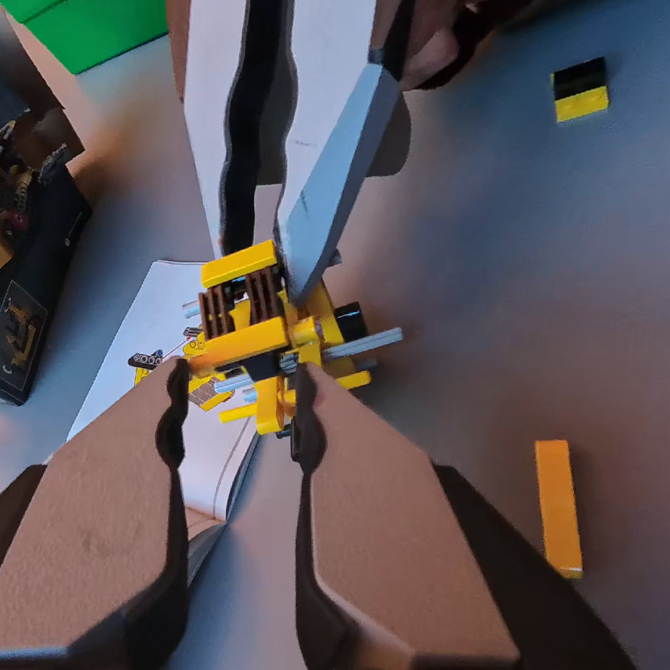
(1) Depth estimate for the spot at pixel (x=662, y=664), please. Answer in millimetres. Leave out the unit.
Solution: 132
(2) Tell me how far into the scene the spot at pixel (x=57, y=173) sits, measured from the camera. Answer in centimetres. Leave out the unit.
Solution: 28.7
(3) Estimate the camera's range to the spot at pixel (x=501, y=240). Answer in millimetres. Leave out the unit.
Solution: 212
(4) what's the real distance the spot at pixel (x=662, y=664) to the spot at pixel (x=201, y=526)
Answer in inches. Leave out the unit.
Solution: 5.6
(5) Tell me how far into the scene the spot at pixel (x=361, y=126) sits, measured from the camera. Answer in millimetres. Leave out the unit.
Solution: 144
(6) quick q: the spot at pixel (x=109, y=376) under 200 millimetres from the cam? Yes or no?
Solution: No
